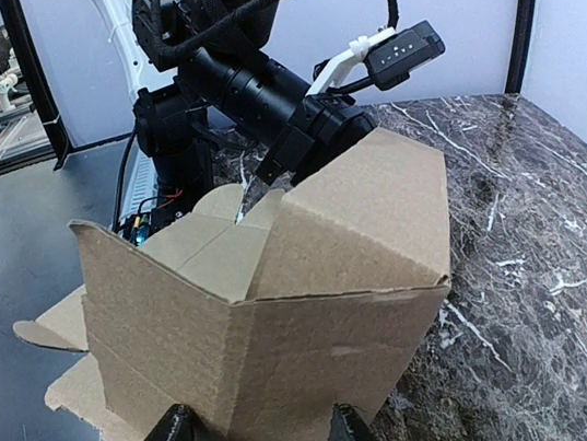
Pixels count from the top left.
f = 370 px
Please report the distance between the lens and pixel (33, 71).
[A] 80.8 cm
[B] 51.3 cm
B
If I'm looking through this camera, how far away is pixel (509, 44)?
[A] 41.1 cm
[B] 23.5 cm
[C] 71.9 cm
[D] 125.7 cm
C
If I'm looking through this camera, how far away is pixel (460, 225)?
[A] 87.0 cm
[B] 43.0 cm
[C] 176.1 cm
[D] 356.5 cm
B
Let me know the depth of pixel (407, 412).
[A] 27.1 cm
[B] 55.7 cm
A
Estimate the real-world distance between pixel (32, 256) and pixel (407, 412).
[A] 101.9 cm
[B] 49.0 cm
B
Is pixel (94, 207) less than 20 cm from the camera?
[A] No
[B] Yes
A
